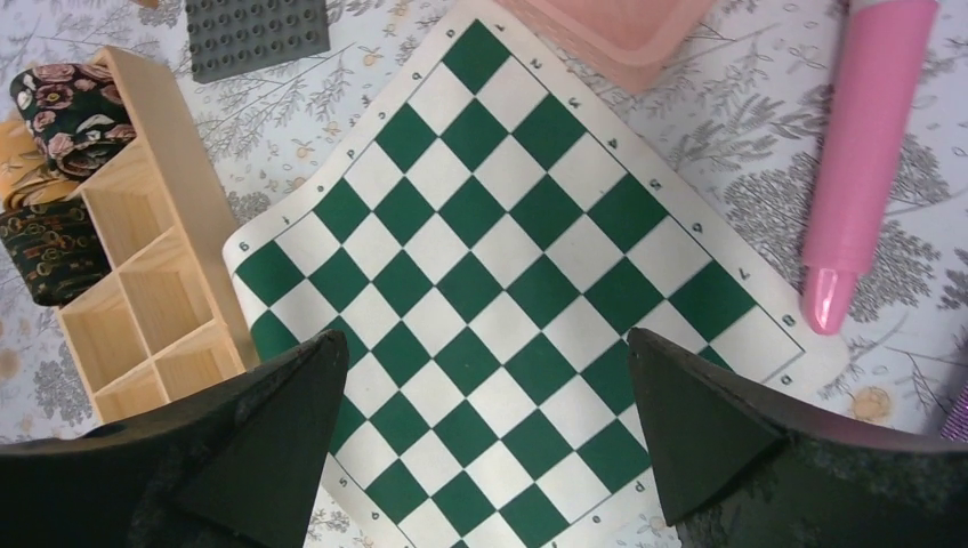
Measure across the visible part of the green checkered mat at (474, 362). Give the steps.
Real size: about 34.4 cm
Edges: (339, 501), (666, 168)
Apparent size = sqrt((666 - 339)^2 + (501 - 168)^2) = 467 px
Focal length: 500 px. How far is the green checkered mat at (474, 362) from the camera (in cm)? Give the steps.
Distance = focal length * real size / apparent size = 500 * 34.4 / 467 = 36.8 cm
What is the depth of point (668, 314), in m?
0.31
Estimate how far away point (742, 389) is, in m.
0.09
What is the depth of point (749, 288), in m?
0.29
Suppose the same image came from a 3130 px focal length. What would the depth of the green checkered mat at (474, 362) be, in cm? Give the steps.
Distance = focal length * real size / apparent size = 3130 * 34.4 / 467 = 230.6 cm
